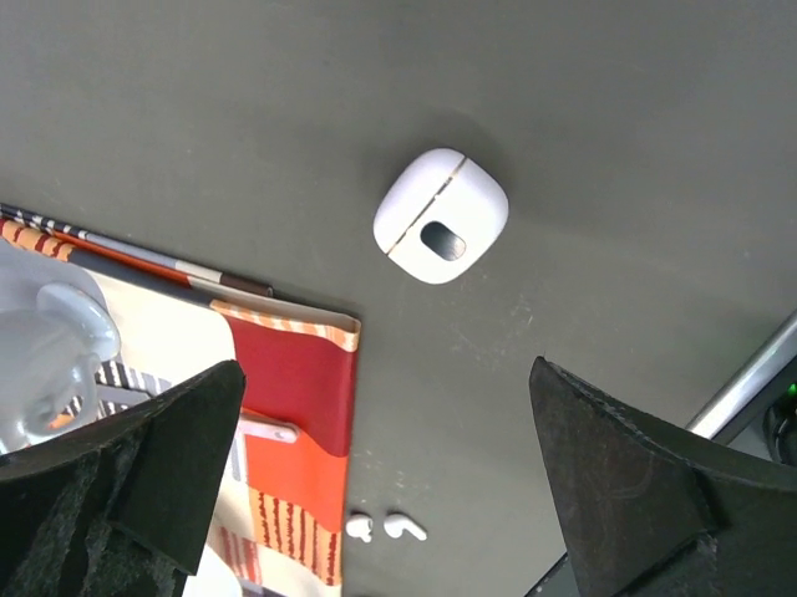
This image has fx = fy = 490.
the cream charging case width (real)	0.044 meters
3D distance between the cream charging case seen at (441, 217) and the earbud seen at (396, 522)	0.244 meters
